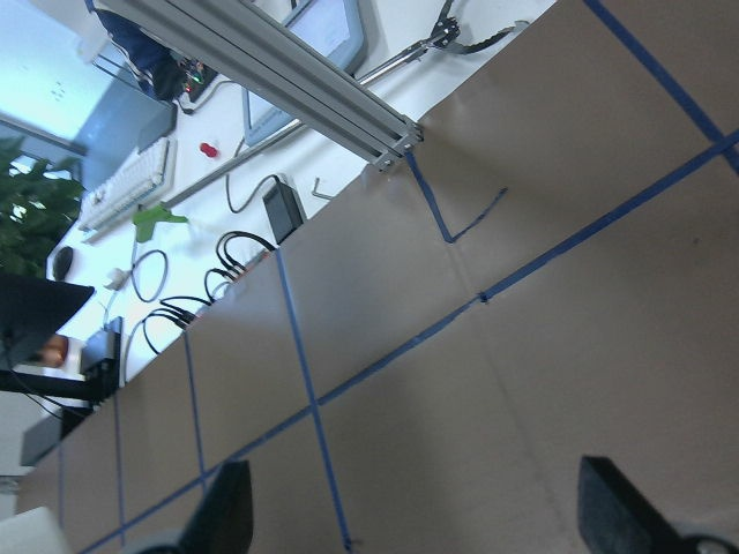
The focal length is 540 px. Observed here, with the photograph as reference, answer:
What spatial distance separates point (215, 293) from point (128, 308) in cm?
40.9

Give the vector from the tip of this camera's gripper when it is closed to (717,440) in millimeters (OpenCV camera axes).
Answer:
(233, 58, 218)

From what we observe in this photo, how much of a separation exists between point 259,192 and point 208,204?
0.546ft

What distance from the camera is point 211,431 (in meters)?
0.77

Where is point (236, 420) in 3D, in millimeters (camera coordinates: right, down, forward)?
(-186, 197, 737)

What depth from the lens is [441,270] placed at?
0.57m

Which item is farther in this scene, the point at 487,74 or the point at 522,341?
the point at 487,74

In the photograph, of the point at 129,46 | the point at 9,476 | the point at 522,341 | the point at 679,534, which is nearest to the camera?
the point at 679,534

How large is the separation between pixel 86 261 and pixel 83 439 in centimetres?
55.7

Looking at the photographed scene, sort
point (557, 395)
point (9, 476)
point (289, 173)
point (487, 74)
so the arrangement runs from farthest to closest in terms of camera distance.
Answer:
point (9, 476) > point (289, 173) > point (487, 74) > point (557, 395)

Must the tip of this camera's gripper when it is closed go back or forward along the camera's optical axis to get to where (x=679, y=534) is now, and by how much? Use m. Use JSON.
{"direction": "back", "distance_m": 0.050}

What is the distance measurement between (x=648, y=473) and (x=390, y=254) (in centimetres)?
33.5

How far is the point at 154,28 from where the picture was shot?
17.02 inches

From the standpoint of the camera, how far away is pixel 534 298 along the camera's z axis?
1.616 ft

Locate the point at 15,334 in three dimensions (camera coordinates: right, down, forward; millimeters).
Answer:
(-696, 112, 1044)

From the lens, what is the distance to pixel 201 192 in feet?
3.60

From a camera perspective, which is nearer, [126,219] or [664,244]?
[664,244]

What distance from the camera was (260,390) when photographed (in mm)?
717

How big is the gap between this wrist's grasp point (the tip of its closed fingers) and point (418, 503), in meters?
0.40

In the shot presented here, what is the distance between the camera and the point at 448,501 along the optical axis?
19.74 inches

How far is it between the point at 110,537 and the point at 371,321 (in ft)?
2.11

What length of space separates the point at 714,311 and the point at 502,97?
0.974 feet

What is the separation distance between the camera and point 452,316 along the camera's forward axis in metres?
0.55

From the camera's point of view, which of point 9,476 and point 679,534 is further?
point 9,476

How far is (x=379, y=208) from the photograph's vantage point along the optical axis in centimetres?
64.8

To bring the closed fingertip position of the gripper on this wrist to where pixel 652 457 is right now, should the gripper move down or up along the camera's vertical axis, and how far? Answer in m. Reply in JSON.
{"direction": "down", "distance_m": 0.078}

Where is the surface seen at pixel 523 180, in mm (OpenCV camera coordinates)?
(149, -95, 528)
